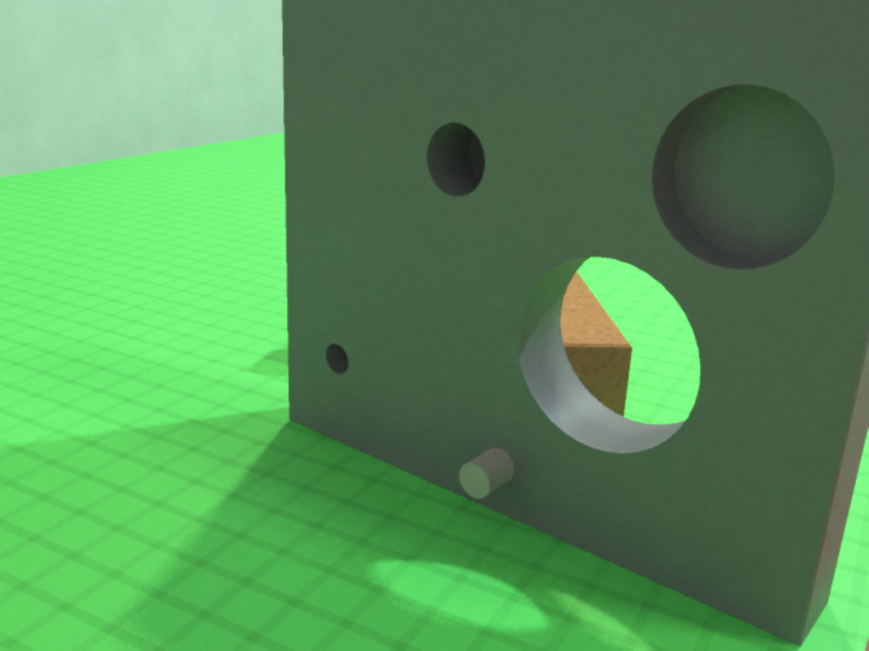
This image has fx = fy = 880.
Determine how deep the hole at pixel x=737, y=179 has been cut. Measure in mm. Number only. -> 12
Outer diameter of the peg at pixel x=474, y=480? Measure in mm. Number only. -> 10
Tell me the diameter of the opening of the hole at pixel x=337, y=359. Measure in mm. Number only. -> 10
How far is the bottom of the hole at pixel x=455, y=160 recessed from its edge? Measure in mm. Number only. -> 18
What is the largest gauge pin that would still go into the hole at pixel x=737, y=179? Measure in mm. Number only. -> 37
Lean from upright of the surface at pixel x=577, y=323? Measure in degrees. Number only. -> 90
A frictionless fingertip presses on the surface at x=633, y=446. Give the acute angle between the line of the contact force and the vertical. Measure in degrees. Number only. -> 21
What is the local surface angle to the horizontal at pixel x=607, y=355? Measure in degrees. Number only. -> 90
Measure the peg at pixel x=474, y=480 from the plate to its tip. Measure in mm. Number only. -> 11
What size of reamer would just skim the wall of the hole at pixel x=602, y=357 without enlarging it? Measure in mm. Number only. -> 47
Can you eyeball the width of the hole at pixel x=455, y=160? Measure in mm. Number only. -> 18
